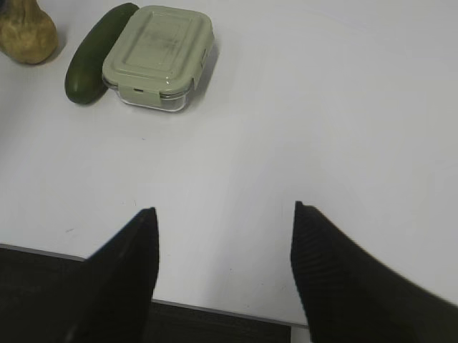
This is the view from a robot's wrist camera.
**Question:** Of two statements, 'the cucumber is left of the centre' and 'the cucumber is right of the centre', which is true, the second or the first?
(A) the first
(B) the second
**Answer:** A

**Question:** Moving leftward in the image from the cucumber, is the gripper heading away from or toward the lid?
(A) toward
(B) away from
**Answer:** B

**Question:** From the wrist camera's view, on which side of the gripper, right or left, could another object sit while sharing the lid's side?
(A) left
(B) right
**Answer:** A

